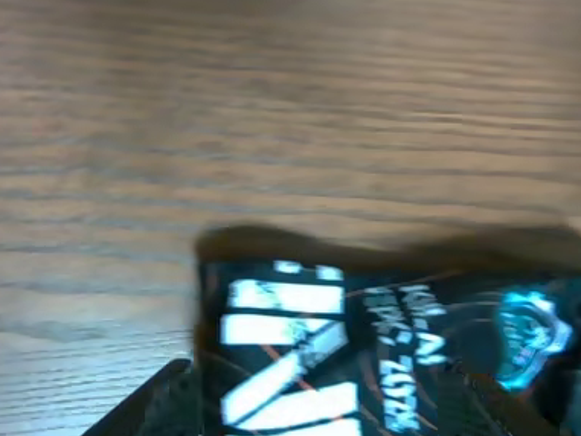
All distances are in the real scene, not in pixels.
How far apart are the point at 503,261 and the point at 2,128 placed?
24.3 centimetres

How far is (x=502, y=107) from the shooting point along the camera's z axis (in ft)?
0.834

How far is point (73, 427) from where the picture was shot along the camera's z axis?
0.213m

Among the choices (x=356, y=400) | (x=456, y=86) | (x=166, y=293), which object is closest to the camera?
(x=356, y=400)

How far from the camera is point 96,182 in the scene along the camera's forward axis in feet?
0.684

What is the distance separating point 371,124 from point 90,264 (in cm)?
14.0

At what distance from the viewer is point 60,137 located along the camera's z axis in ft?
0.669

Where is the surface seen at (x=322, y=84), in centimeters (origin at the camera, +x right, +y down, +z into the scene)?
(1.5, -6.2, 22.9)

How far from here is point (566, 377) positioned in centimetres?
24.0

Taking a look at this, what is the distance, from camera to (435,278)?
23.6 cm

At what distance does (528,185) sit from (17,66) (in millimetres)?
248

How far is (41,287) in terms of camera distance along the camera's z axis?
20.6cm

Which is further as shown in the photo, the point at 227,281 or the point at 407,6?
the point at 407,6

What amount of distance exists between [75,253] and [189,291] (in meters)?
0.049

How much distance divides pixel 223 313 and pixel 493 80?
0.180 metres

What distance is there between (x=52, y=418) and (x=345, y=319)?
12.8 centimetres

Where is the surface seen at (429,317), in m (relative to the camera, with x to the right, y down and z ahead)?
(0.060, 0.043, 0.212)

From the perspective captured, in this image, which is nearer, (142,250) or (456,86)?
(142,250)

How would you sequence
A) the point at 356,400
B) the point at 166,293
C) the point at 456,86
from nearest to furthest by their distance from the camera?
the point at 356,400, the point at 166,293, the point at 456,86

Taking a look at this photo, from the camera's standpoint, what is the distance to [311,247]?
0.234 meters

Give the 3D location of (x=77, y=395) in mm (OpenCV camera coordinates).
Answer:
(-89, 74, 213)

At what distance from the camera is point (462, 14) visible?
0.803ft
